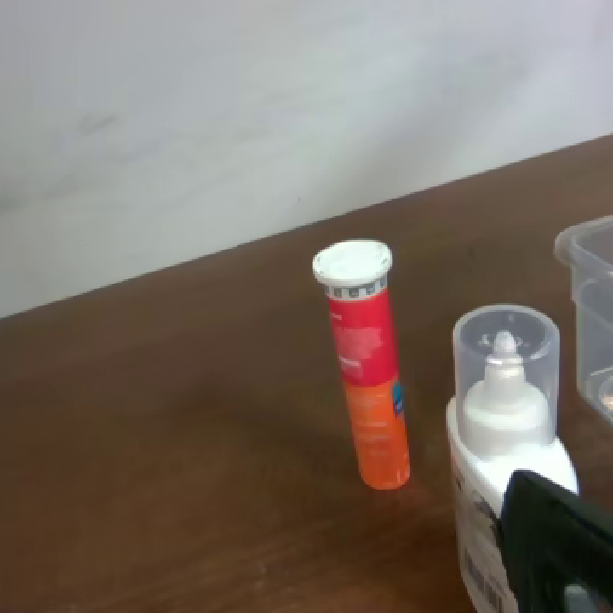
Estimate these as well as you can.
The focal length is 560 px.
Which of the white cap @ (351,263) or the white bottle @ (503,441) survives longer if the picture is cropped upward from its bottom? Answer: The white cap
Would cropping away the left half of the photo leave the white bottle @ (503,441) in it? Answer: Yes
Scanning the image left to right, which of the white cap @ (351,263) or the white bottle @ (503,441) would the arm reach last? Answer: The white bottle
